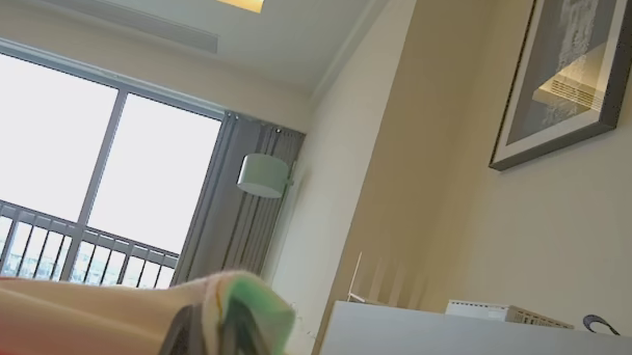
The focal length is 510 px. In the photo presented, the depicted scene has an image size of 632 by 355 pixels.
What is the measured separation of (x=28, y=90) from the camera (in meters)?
3.304

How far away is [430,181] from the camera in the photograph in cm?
190.3

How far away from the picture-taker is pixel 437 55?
2.006m

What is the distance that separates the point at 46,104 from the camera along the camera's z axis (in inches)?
130.34

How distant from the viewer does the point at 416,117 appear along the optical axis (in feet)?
6.394

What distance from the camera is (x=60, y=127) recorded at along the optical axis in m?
3.308
